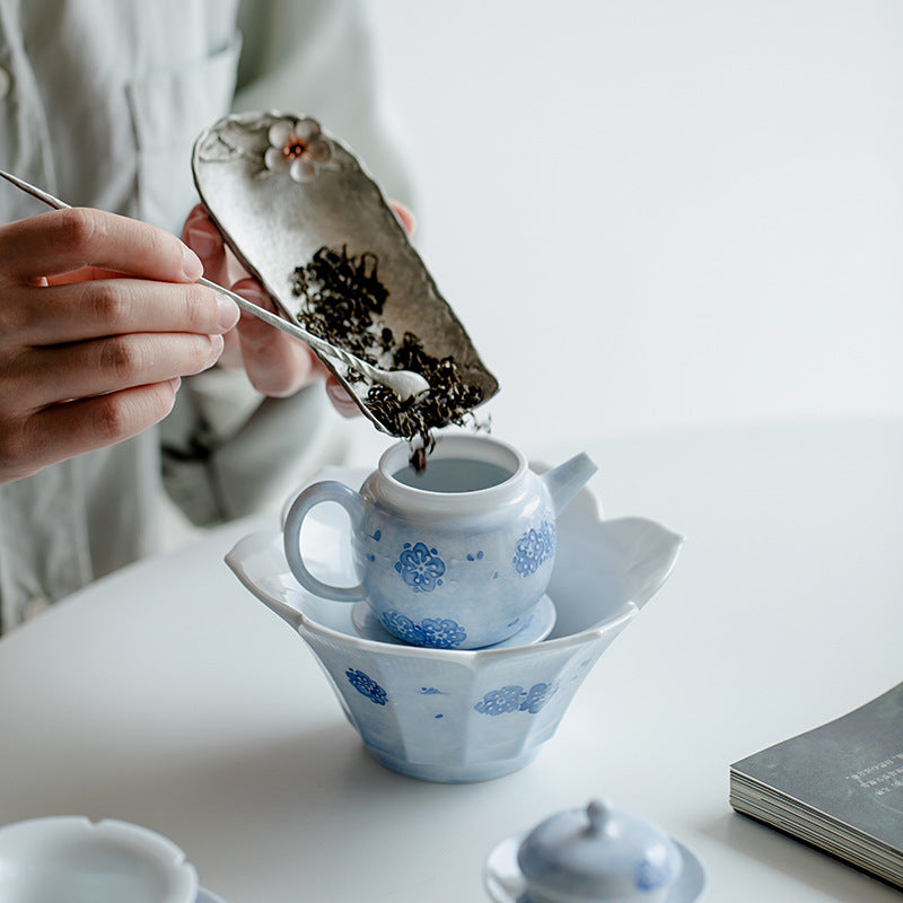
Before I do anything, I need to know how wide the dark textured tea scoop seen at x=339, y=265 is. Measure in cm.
6.8 centimeters
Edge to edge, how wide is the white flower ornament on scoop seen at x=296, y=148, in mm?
26 millimeters
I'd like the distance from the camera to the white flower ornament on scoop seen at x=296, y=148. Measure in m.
0.852 meters
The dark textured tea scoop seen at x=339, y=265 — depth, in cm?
83.4 centimeters
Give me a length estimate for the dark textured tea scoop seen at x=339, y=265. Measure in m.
0.178 meters
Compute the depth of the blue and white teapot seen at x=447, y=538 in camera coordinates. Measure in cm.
66.7 centimeters
